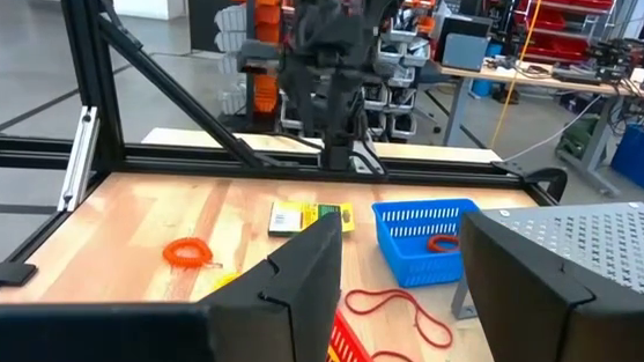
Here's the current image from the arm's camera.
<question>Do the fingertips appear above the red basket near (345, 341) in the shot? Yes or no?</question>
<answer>Yes.</answer>
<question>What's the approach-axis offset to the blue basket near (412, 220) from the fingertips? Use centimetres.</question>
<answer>36 cm more.</answer>
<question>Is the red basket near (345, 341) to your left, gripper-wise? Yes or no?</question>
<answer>Yes</answer>
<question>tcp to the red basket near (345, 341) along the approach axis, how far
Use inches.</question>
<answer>Roughly 6 in ahead of the tips.</answer>
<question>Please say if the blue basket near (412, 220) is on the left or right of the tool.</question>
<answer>right</answer>
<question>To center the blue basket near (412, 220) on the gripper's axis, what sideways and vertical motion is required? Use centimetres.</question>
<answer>The gripper should go 6 cm to the right and 20 cm down.</answer>
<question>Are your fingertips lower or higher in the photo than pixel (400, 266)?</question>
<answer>In the photo, the fingertips appear higher than pixel (400, 266).</answer>
